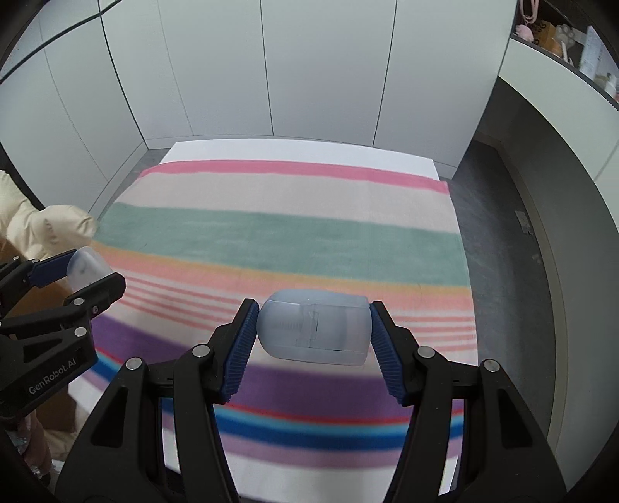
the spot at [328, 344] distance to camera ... 0.097 m.
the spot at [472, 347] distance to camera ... 0.222 m.
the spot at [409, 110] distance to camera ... 0.796 m.
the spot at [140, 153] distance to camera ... 1.143 m.
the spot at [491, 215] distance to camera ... 0.917 m.
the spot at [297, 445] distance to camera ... 0.175 m.
